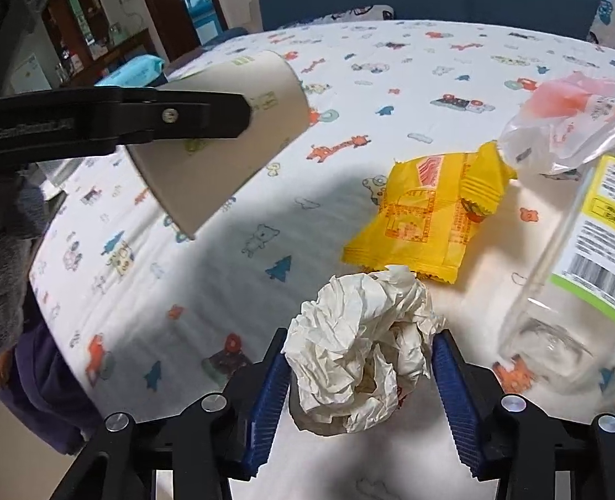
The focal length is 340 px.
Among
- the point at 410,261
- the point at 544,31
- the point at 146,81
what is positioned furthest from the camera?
the point at 544,31

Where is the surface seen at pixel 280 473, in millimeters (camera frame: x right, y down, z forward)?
(-16, 101, 131)

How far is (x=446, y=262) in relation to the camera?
0.510 feet

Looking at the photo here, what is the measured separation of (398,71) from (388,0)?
1.10m

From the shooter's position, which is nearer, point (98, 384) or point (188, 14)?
point (98, 384)

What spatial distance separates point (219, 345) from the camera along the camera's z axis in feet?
0.61

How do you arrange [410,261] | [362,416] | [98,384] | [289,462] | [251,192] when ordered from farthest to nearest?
[251,192] > [98,384] > [410,261] > [289,462] > [362,416]

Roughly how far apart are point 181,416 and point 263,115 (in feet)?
0.41

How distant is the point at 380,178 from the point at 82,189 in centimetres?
42.3

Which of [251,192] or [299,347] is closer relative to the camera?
[299,347]

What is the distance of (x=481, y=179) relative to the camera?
13.5cm

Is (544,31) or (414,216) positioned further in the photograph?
(544,31)

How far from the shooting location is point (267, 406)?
0.08 meters

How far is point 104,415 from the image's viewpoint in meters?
0.18

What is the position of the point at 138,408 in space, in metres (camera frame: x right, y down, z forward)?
(-0.106, 0.094, 0.173)

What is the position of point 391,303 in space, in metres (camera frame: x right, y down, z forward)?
(0.026, 0.017, 0.104)

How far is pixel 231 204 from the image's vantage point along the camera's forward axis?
0.869 feet

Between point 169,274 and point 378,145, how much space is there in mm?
189

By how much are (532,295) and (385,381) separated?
0.06 meters

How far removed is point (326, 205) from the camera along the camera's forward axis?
231 mm

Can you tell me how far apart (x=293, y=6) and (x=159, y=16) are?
1.52 m

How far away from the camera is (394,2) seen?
3.529 feet

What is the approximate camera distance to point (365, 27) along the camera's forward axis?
0.52m
